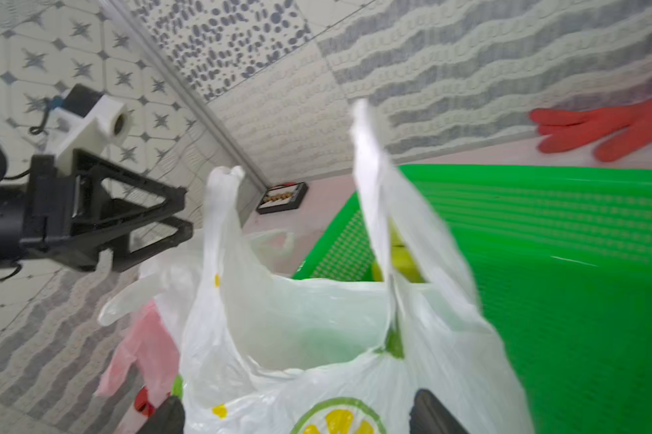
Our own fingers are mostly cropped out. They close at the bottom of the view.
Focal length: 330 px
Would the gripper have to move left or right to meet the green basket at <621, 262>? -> right
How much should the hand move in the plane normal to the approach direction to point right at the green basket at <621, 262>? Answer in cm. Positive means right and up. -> [30.4, -8.1]
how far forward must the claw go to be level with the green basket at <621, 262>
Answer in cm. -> 20.0
